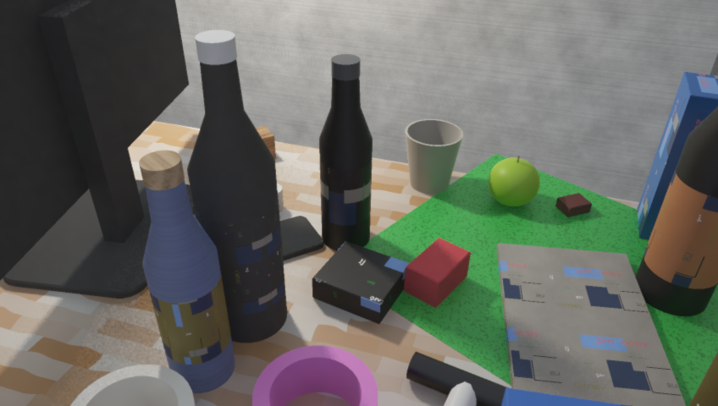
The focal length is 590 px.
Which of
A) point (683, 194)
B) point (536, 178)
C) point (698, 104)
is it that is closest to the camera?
point (683, 194)

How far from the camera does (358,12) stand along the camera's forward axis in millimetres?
1154

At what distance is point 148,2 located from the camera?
76.2 centimetres

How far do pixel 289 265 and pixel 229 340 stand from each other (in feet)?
0.540

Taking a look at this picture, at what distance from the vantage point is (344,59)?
60.3cm

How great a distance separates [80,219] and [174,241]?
35.6 centimetres

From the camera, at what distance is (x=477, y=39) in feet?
3.652

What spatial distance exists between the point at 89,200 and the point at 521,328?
566 mm

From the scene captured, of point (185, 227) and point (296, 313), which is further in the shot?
point (296, 313)

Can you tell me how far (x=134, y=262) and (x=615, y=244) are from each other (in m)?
0.580

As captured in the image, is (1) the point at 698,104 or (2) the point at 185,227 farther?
(1) the point at 698,104

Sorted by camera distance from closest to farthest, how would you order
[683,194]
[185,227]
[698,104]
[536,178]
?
[185,227] < [683,194] < [698,104] < [536,178]

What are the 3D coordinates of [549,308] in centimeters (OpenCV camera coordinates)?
(20.2, 11.1, 62.1)

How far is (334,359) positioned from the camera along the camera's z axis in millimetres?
514

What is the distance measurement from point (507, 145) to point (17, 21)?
0.921 metres

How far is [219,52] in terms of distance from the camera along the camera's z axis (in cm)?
44.4

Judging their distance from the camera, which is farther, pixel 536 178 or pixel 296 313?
pixel 536 178

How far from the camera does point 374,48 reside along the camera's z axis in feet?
3.888

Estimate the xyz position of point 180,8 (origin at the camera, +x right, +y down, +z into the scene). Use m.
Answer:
(-0.385, -0.421, 1.268)

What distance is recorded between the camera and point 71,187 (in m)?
0.634

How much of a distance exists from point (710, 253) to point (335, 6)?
0.828m

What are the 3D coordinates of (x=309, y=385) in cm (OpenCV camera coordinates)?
(-4.5, 16.6, 53.6)

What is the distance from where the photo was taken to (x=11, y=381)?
549 mm
